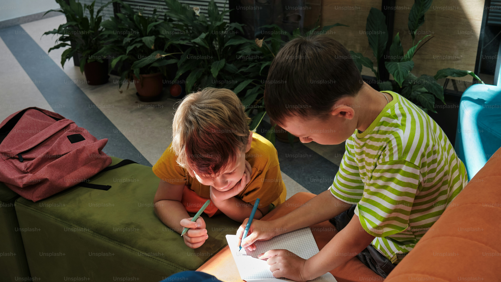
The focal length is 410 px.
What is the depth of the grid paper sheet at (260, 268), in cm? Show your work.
Edge pixels: (234, 258), (318, 249)
Real span ≈ 25.0 cm
Span in pixels = √((318 - 234)² + (258 - 249)²) = 84 px
Depth = focal length × real span / span in pixels = 410 × 25.0 / 84 = 122.0 cm
